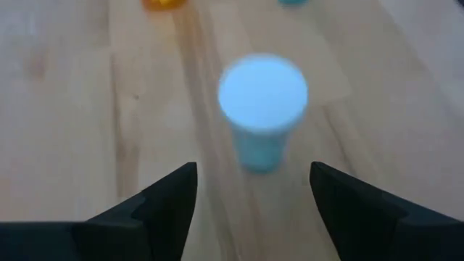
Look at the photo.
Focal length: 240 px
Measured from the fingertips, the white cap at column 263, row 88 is 50 millimetres away.
